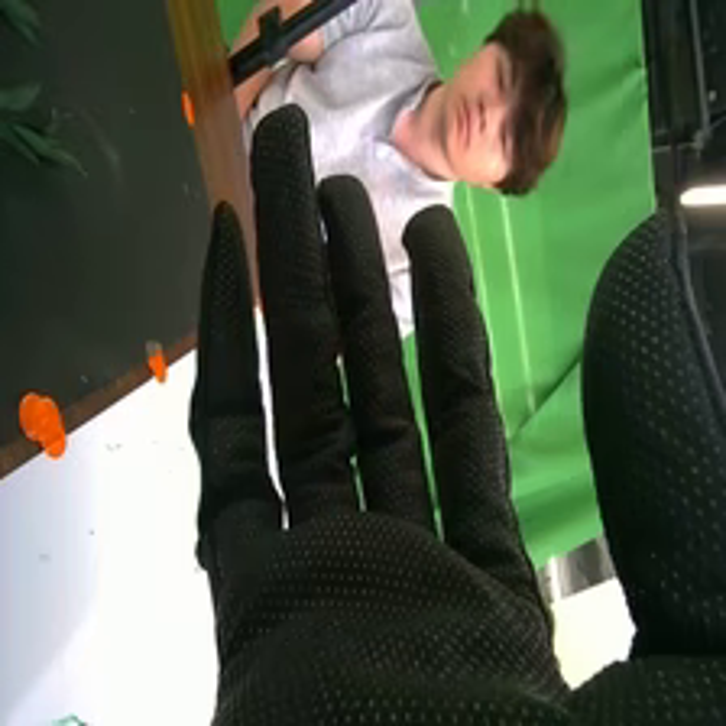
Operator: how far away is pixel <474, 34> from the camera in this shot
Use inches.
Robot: The depth is 46.1 in.
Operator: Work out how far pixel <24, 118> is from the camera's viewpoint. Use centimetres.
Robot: Somewhere near 19.2 cm.
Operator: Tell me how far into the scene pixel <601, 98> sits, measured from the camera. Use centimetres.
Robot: Maybe 119.4 cm.
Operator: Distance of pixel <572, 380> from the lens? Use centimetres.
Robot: It's roughly 148.5 cm from the lens.
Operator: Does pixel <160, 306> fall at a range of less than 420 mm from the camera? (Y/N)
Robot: Y.
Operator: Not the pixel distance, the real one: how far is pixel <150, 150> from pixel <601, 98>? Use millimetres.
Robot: About 1364 mm apart.
